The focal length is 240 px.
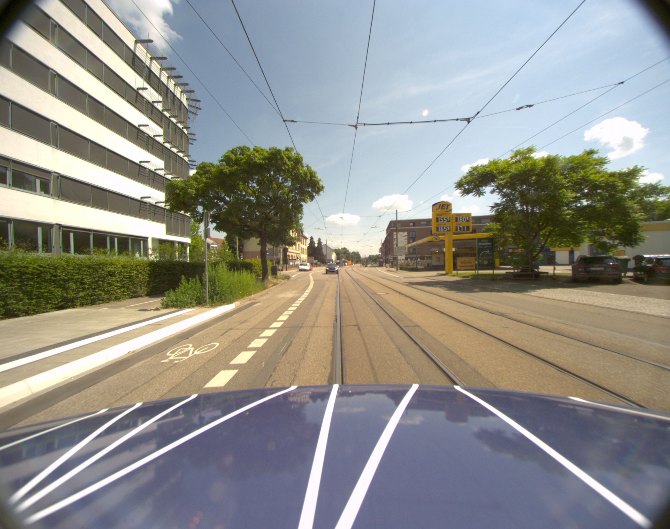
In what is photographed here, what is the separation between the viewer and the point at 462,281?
18.0 meters

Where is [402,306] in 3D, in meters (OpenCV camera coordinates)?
(2.41, 1.43, 8.62)

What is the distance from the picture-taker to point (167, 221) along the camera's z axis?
23.4 meters

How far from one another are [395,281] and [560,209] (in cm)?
1124

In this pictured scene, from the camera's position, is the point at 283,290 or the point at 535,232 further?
the point at 535,232

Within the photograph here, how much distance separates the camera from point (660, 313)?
22.6 feet

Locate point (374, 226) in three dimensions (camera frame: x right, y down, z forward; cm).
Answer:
(694, -746, 4315)

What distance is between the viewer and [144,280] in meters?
10.8

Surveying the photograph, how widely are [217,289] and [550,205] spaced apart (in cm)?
1980

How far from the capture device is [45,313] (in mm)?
7326

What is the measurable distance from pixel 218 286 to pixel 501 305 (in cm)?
1041

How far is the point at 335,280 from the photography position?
23.0 metres

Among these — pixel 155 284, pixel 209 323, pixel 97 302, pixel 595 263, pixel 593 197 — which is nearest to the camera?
pixel 209 323

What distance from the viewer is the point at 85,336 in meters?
5.39

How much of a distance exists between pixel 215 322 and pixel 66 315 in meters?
4.96

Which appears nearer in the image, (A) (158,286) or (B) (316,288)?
(A) (158,286)

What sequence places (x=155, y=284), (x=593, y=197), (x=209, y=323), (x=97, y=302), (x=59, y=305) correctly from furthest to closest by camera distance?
1. (x=593, y=197)
2. (x=155, y=284)
3. (x=97, y=302)
4. (x=59, y=305)
5. (x=209, y=323)

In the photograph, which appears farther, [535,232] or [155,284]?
[535,232]

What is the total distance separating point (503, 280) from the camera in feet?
55.6

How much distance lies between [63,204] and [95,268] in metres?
10.5

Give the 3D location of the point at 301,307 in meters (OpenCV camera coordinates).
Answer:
(-1.31, 1.53, 8.89)

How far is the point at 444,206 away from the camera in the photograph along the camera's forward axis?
25407 millimetres

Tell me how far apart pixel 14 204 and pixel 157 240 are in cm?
1072
